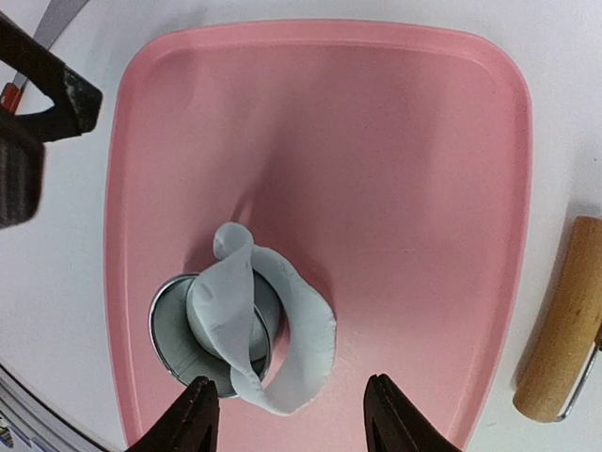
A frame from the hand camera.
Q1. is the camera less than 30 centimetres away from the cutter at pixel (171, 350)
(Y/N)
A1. Y

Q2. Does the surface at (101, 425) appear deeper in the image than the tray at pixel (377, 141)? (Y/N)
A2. Y

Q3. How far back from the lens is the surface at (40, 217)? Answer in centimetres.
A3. It's 19.9 centimetres away.

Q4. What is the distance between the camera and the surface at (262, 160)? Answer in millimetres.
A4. Approximately 158 millimetres.

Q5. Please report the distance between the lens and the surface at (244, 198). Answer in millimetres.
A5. Approximately 161 millimetres.

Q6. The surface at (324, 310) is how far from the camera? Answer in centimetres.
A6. 14.7 centimetres from the camera.

